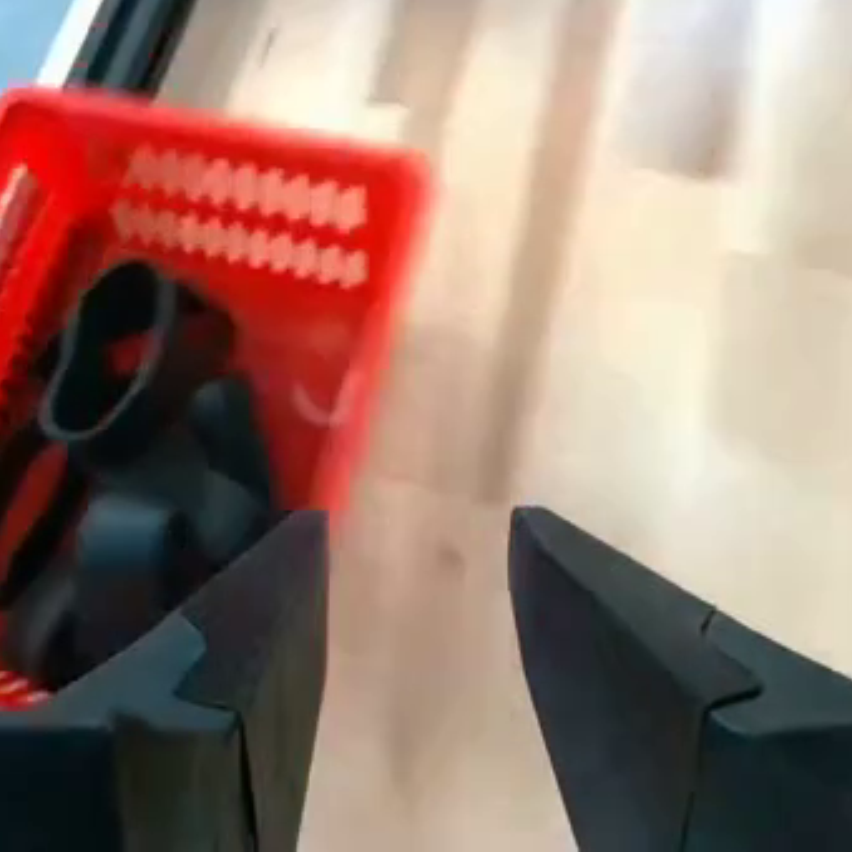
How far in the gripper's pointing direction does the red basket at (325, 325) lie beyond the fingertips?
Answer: roughly 126 mm
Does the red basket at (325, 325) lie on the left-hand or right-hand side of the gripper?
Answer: left
